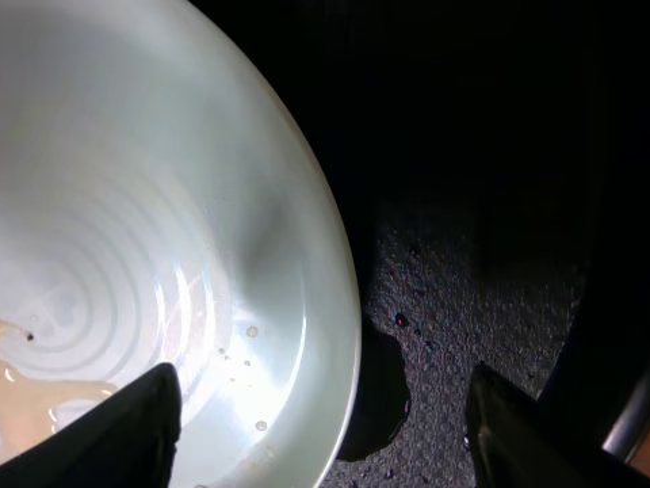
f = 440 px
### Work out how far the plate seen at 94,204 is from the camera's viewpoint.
About 11.1cm.

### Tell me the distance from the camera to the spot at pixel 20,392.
About 12.6cm.

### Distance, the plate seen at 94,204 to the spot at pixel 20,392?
About 6.3cm.

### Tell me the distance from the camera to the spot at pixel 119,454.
About 6.8cm.

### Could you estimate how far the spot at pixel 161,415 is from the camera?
About 8.4cm.

